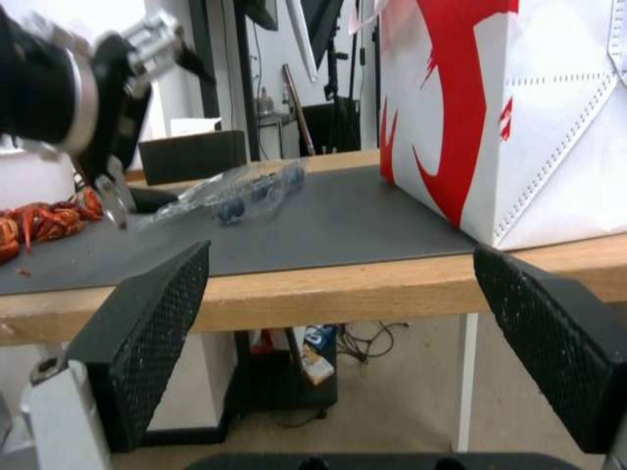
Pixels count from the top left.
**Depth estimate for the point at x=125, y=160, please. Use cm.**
27 cm

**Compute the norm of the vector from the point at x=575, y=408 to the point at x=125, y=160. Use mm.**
310 mm

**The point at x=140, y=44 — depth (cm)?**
24 cm

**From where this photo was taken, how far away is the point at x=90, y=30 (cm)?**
82 cm

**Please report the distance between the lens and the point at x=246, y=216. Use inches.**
16 in

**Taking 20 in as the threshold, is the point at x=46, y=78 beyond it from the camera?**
no

